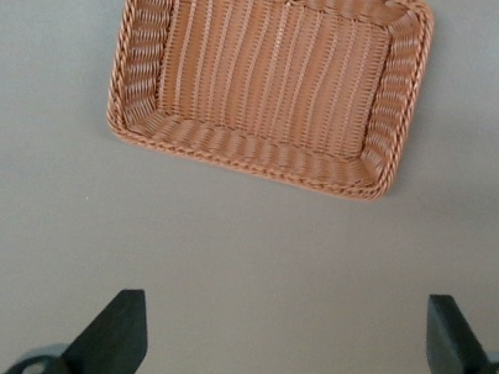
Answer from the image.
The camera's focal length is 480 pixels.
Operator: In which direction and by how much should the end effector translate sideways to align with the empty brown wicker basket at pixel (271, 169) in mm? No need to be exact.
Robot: 46 millimetres left
